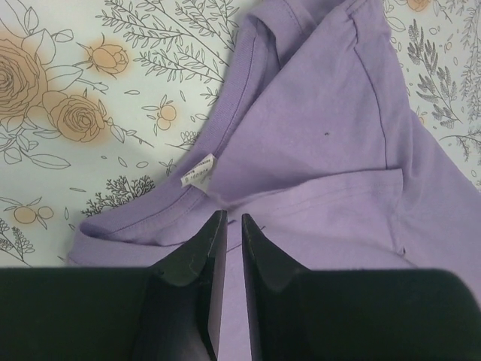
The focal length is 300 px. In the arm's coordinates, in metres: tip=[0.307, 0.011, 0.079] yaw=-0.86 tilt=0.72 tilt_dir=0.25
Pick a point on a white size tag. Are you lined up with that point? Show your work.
White size tag: pixel (198, 178)
Going straight down, the gripper lands at: (202, 190)
Offset right in the picture: about -0.004 m
Offset up in the picture: about 0.010 m
Picture right, in the arm's axes = (cos(yaw), sin(yaw)) = (cos(-0.86), sin(-0.86)) = (0.652, -0.758)
Picture up, in the arm's axes = (-sin(yaw), cos(yaw)) = (0.758, 0.652)
Move = offset right * picture right + offset up * picture up = -0.004 * (0.652, -0.758) + 0.010 * (0.758, 0.652) = (0.005, 0.010) m
New position = tip + move = (0.307, 0.011) + (0.005, 0.010) = (0.312, 0.021) m
Distance to move = sqrt(0.005^2 + 0.010^2) = 0.011 m
Lined up (within 0.02 m)? 0.011 < 0.02, so yes
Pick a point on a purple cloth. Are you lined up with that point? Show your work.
Purple cloth: pixel (325, 152)
Going straight down, the gripper lands at: (202, 190)
Offset right in the picture: about 0.095 m
Offset up in the picture: about 0.023 m
Picture right, in the arm's axes = (cos(yaw), sin(yaw)) = (cos(-0.86), sin(-0.86)) = (0.652, -0.758)
Picture up, in the arm's axes = (-sin(yaw), cos(yaw)) = (0.758, 0.652)
Move = offset right * picture right + offset up * picture up = 0.095 * (0.652, -0.758) + 0.023 * (0.758, 0.652) = (0.079, -0.057) m
New position = tip + move = (0.307, 0.011) + (0.079, -0.057) = (0.386, -0.046) m
Distance to move = sqrt(0.079^2 + (-0.057)^2) = 0.097 m
Lined up (within 0.02 m)? 0.097 >= 0.02, so no
